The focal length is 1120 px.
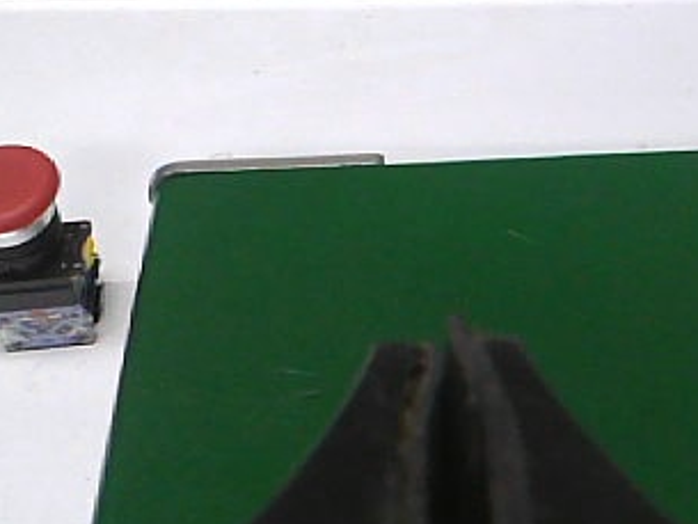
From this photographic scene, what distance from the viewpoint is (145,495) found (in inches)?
12.41

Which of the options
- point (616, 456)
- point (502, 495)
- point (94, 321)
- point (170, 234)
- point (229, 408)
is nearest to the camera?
point (502, 495)

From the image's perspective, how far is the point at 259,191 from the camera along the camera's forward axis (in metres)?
0.380

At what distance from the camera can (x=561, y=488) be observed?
0.085 m

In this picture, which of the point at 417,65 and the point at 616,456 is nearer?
the point at 616,456

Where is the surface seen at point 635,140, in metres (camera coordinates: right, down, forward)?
(0.123, -0.052, 0.471)

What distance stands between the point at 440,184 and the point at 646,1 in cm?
21.6

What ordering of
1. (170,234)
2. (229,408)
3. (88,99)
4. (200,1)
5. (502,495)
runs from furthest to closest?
(200,1)
(88,99)
(170,234)
(229,408)
(502,495)

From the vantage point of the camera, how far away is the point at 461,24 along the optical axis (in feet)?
1.733

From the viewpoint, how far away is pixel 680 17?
0.519 m

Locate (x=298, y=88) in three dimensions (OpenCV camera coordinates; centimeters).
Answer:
(-2.3, -7.9, 50.8)

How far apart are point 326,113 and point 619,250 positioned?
0.186 meters

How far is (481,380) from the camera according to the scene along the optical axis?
4.17 inches

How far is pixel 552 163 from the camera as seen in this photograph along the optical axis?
1.231ft

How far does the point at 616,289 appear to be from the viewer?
342 millimetres

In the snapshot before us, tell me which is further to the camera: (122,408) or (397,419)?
(122,408)

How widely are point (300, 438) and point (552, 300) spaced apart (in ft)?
0.282

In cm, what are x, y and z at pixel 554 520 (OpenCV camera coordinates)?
(1.5, 1.8, 8.1)

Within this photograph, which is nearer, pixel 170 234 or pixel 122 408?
pixel 122 408

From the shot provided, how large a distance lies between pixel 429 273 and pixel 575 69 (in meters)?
0.191

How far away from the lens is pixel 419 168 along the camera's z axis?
379mm

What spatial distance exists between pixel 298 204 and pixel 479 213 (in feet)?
0.197

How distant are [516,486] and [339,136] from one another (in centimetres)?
40.8
